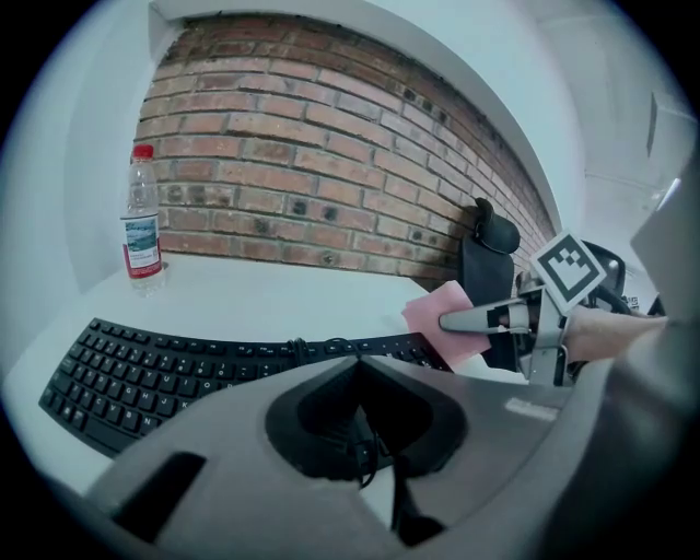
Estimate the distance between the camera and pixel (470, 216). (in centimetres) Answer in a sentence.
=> The camera is 56.4 centimeters from pixel (470, 216).
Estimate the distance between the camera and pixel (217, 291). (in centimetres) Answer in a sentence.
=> The camera is 23.6 centimeters from pixel (217, 291).
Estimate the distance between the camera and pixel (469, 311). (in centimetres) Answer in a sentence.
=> The camera is 17.1 centimeters from pixel (469, 311).
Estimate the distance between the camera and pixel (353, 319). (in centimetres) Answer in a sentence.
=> The camera is 27.1 centimeters from pixel (353, 319).
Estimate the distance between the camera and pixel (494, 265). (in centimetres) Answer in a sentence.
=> The camera is 51.1 centimeters from pixel (494, 265).
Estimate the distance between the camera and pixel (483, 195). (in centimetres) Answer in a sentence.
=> The camera is 54.8 centimeters from pixel (483, 195).
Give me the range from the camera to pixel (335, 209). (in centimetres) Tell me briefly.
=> Somewhere near 40.7 centimeters.
